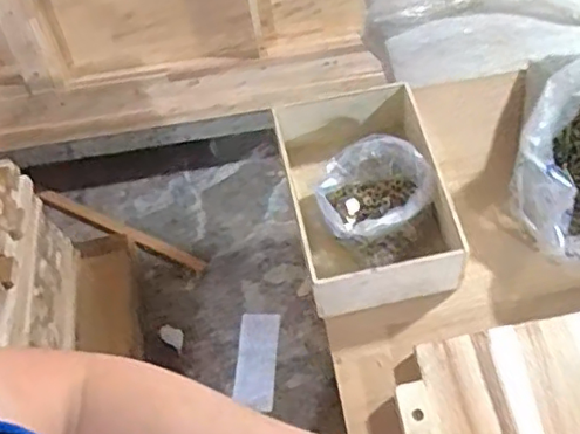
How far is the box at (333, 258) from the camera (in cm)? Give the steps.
Edge pixels: (348, 93), (396, 304)
Physical size ≈ 20.4 cm
Size in the image = sqrt((396 - 348)^2 + (304 - 93)^2) = 216 px
Focal length ≈ 690 px
Depth = focal length * physical size / size in the image = 690 * 20.4 / 216 = 65.2 cm
